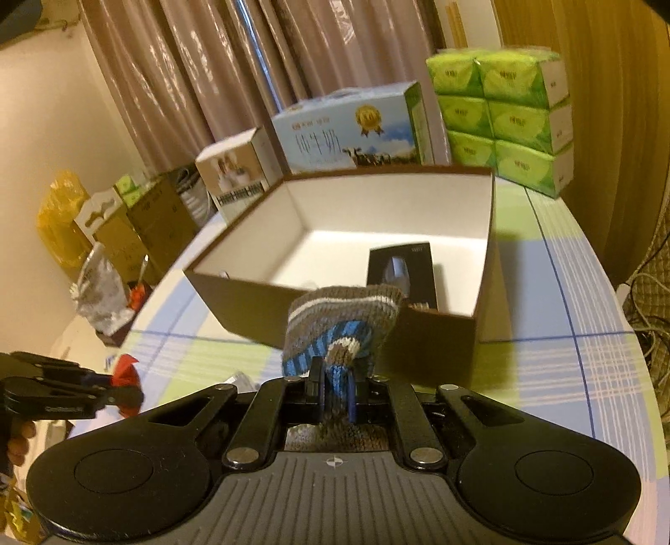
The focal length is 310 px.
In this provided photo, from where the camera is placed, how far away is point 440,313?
20.7 centimetres

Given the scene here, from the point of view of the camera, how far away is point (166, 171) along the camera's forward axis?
170.5 cm

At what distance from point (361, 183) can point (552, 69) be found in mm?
368

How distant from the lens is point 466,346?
8.64 inches

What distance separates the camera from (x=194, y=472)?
4.8 cm

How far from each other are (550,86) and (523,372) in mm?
411

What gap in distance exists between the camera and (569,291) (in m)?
0.306

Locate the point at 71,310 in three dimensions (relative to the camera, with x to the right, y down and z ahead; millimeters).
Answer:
(-1464, 112, 1290)

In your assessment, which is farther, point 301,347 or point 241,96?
point 241,96

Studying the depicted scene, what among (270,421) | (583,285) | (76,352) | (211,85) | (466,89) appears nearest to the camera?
(270,421)

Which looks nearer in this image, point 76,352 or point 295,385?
point 295,385

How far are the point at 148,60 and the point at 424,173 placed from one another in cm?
176.2

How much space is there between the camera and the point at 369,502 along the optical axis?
4.4 cm

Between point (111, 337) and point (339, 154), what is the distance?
1030 millimetres

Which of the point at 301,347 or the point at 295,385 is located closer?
the point at 295,385

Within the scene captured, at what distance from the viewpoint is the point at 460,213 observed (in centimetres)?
40.3

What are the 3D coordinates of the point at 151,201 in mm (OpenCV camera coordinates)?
(-797, -385, 1160)

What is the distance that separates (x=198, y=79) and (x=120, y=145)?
2.521ft

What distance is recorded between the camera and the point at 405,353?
26.4cm

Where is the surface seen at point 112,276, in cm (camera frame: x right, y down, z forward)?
(-90.3, -5.3, 104.0)

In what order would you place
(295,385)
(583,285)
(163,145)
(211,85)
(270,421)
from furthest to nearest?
(163,145), (211,85), (583,285), (295,385), (270,421)

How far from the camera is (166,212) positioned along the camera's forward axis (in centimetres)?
125.7

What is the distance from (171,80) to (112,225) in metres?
0.863
